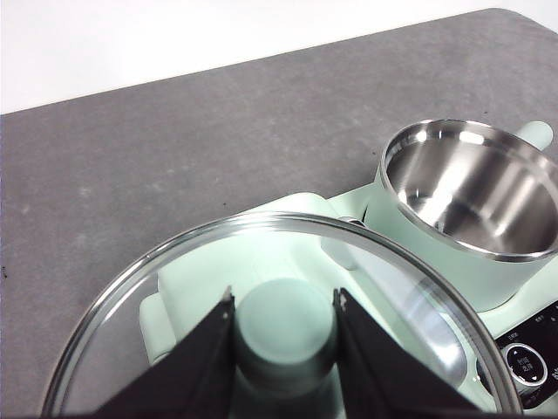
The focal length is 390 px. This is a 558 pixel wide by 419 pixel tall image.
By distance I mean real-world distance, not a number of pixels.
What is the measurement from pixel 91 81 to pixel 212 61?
0.625ft

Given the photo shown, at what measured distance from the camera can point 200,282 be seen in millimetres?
183

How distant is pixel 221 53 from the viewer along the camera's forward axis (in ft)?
2.17

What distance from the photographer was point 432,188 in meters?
0.40

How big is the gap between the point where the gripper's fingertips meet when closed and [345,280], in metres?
0.07

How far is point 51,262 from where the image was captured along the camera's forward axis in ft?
1.34

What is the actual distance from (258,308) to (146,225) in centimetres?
36.9

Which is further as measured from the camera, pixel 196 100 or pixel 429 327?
pixel 196 100

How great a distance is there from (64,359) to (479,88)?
28.38 inches

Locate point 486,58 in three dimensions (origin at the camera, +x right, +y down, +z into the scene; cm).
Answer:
(37.8, -28.3, 74.7)

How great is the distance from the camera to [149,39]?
1.921ft

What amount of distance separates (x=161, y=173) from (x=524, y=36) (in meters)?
0.78

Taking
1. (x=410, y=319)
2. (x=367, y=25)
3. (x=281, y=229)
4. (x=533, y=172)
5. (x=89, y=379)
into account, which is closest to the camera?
(x=89, y=379)

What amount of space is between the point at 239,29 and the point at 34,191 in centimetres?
39.1

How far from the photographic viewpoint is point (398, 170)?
371 mm

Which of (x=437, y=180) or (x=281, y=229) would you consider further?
(x=437, y=180)

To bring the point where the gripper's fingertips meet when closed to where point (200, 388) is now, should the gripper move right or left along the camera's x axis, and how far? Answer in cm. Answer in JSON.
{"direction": "left", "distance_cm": 1.8}

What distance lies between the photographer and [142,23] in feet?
1.85

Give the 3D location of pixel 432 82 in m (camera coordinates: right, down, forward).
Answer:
(0.251, -0.219, 0.682)

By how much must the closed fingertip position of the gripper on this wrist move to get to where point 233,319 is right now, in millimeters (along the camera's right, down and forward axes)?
(-15, 0, -17)

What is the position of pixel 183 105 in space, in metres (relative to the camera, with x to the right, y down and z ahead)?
(-0.155, -0.159, 0.603)

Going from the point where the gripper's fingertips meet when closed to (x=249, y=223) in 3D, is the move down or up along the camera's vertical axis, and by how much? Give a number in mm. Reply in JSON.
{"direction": "up", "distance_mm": 23}

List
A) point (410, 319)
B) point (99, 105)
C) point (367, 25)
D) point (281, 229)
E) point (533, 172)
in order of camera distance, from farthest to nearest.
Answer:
point (367, 25) > point (99, 105) > point (533, 172) > point (281, 229) > point (410, 319)

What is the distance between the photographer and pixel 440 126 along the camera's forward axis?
368 mm

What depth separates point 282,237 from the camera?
7.62 inches

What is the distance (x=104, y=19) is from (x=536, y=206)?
0.56m

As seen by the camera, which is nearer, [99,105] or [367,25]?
[99,105]
